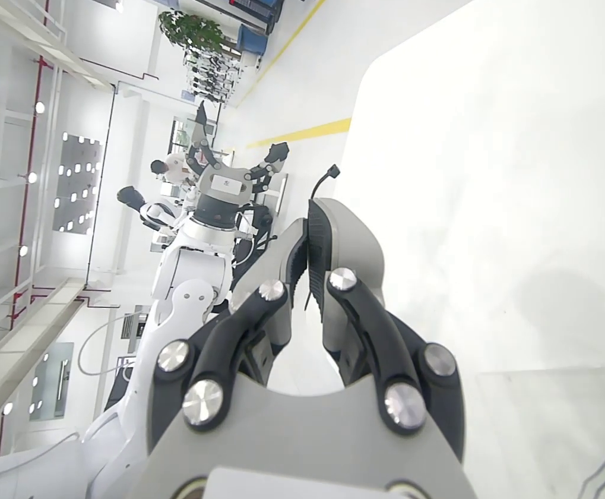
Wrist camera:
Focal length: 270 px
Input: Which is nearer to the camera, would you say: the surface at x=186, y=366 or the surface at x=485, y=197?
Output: The surface at x=186, y=366
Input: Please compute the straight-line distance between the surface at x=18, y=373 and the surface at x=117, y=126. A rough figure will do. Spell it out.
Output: Four thousand nine hundred eighty-eight millimetres
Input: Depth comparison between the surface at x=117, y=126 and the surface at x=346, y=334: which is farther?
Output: The surface at x=117, y=126
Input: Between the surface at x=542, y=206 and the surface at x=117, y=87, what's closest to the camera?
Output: The surface at x=542, y=206
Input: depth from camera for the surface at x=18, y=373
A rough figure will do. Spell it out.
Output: Four thousand seven hundred ninety-five millimetres
